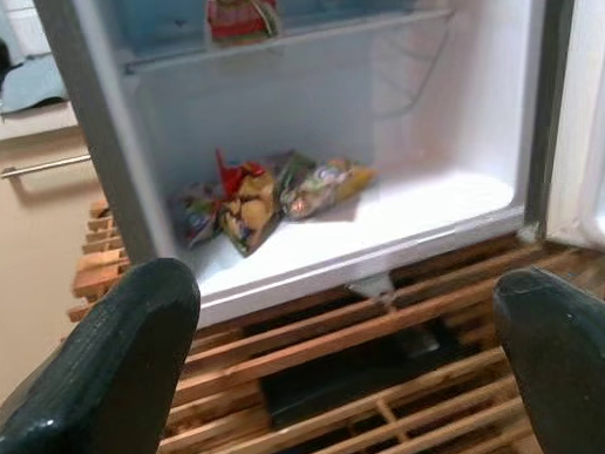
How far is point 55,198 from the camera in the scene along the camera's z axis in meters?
0.794

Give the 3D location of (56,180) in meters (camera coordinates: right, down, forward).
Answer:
(-0.400, -0.076, 0.782)

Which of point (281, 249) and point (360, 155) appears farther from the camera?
point (360, 155)

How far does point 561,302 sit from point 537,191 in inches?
17.47

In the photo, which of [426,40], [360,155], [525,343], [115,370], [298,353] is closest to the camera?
[115,370]

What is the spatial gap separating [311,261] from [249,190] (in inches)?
4.44

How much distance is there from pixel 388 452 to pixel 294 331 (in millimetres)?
177

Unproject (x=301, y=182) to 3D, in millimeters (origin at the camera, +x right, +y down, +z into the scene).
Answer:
(0, -48, 519)

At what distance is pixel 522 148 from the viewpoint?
0.464 m

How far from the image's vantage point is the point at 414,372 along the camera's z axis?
1.648 ft

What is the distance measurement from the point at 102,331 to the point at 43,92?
79.1cm

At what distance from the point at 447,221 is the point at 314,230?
5.43 inches

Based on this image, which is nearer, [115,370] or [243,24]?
[115,370]

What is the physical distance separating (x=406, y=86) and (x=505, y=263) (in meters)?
0.253

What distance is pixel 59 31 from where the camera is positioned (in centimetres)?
34.1

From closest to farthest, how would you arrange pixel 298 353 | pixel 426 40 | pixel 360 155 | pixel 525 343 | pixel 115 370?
1. pixel 115 370
2. pixel 525 343
3. pixel 298 353
4. pixel 426 40
5. pixel 360 155

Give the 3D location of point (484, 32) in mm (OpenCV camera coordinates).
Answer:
(176, -188, 462)

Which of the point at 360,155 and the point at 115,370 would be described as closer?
the point at 115,370

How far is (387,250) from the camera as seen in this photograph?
0.481 metres

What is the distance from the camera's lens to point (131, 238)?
41.7 cm

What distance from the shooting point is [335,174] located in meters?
0.545

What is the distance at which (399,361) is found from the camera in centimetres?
50.7

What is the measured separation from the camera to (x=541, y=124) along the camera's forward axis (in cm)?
43.8
